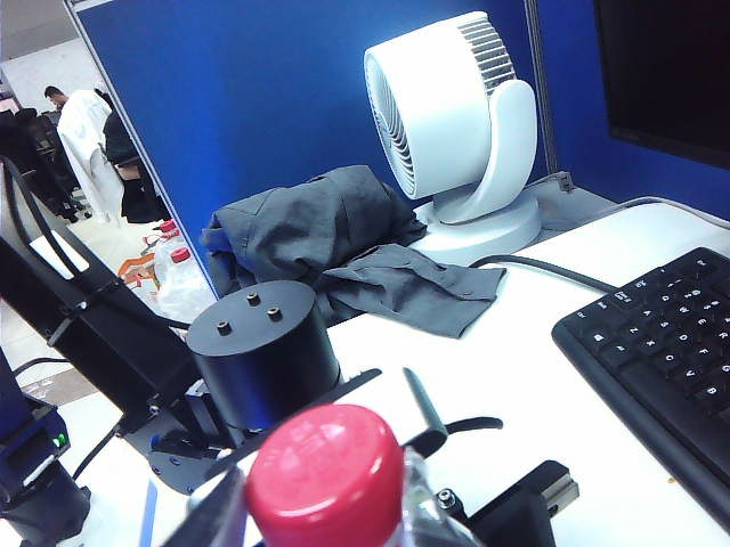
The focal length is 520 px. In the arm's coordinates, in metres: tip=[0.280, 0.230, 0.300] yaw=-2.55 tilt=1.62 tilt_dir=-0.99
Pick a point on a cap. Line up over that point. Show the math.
Cap: pixel (330, 467)
Where the gripper would land: (323, 473)
Gap right in the picture ~ 0.002 m
Gap up in the picture ~ -0.002 m
Picture right, in the arm's axes = (cos(yaw), sin(yaw)) = (cos(-2.55), sin(-2.55)) = (-0.830, -0.558)
Picture up, in the arm's axes = (-sin(yaw), cos(yaw)) = (0.558, -0.830)
Move = gap right * picture right + gap up * picture up = 0.002 * (-0.830, -0.558) + (-0.002) * (0.558, -0.830) = (-0.003, 0.001) m
Goal = tip + move = (0.280, 0.230) + (-0.003, 0.001) = (0.277, 0.231) m
Distance to move = sqrt((-0.003)**2 + 0.001**2) = 0.003 m
Lined up to begin with (within 0.02 m)? 0.003 < 0.02, so yes
